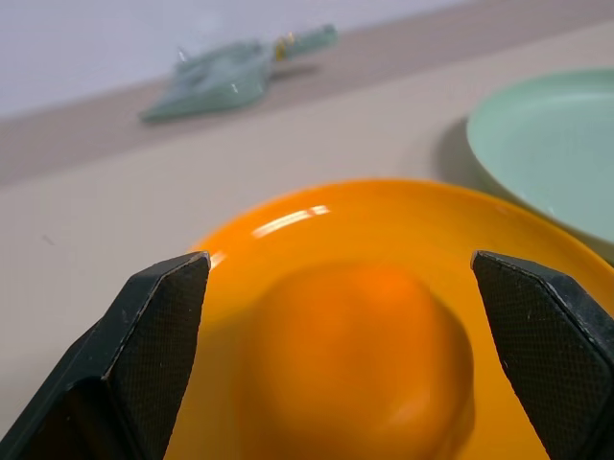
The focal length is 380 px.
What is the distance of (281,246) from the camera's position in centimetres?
20.3

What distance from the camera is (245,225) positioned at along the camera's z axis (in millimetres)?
205

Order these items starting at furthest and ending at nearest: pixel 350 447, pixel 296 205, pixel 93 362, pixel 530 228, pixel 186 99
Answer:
pixel 186 99
pixel 296 205
pixel 530 228
pixel 350 447
pixel 93 362

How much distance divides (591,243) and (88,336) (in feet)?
0.633

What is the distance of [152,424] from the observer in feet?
0.220

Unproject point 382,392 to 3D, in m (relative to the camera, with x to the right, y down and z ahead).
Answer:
(0.018, 0.039, 0.092)

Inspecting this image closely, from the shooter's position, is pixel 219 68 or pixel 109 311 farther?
pixel 219 68

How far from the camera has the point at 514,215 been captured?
0.185 metres

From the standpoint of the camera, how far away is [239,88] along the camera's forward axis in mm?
390

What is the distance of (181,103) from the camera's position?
39.4 cm

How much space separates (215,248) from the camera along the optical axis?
0.195 metres

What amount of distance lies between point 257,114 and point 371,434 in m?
0.324

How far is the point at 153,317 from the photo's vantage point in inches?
2.76

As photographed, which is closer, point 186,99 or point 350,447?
point 350,447

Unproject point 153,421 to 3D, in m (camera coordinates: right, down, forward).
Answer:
(-0.028, 0.034, 0.068)

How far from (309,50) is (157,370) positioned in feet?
1.395

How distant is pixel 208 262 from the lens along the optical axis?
10.3 centimetres

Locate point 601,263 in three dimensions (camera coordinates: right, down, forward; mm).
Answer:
(121, 13, 154)

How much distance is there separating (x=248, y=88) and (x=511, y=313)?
0.366m

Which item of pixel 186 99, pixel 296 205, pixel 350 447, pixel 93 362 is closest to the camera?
pixel 93 362

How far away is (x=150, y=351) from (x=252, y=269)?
125 mm

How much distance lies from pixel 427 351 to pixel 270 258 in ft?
0.368

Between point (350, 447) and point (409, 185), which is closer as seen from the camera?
point (350, 447)
